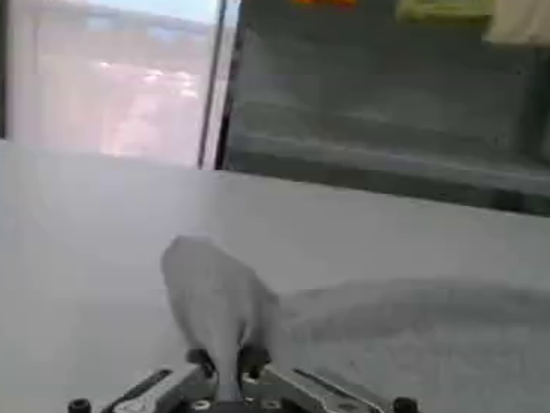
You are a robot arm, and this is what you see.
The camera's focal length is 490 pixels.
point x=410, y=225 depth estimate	50cm
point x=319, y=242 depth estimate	41cm
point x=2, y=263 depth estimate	27cm
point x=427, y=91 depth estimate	154cm
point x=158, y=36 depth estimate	157cm
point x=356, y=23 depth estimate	144cm
